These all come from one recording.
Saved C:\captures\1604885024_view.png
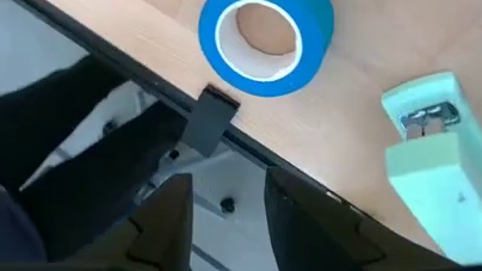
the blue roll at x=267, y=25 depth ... 0.21 meters
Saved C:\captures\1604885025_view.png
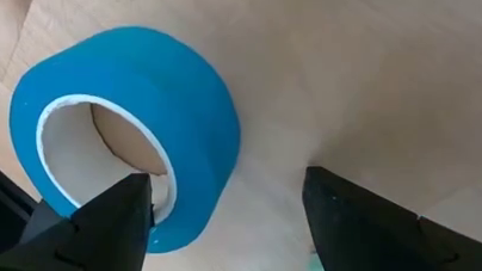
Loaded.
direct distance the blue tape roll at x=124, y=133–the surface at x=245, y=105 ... 0.04 meters
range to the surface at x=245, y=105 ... 0.10 meters
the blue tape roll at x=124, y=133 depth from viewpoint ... 0.12 meters
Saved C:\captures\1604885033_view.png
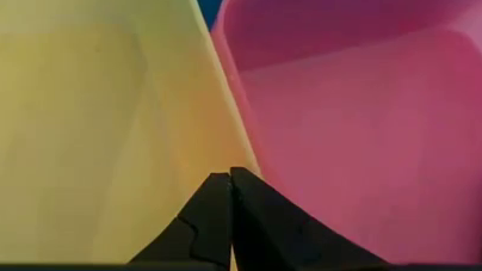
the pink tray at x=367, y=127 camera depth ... 0.21 meters
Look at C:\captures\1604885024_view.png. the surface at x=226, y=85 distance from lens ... 0.24 meters
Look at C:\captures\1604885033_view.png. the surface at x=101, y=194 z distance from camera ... 0.16 meters
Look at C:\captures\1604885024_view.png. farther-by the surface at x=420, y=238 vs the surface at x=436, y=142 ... 0.10 meters
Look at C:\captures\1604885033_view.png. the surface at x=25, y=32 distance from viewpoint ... 0.16 meters
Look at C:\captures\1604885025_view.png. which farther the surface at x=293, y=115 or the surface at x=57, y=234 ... the surface at x=293, y=115
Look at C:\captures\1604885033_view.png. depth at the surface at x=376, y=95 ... 0.21 meters
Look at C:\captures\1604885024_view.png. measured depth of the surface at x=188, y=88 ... 0.26 meters
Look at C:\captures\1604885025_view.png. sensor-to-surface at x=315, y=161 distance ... 0.11 meters
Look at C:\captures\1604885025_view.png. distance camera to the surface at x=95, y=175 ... 0.12 meters
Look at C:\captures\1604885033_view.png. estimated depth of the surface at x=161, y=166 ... 0.17 meters
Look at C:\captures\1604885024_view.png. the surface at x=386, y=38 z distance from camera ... 0.19 meters
